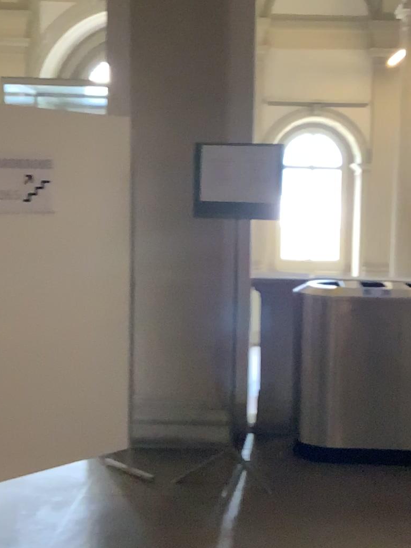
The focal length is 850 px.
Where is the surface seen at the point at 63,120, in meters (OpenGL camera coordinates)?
(-0.71, 0.77, -4.33)

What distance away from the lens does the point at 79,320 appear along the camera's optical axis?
4.48 meters

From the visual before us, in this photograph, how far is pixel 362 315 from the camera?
15.8 ft

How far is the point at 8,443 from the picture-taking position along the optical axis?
4.24 meters

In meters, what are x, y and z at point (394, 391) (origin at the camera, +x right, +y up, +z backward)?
(1.09, -0.68, -4.83)

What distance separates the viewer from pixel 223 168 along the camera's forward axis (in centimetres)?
452

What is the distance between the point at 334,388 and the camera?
4.83 meters

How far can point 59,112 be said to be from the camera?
4.33 meters

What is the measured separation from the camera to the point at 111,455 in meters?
4.80

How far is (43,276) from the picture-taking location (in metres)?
4.29

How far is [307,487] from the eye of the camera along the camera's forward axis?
4.46 meters
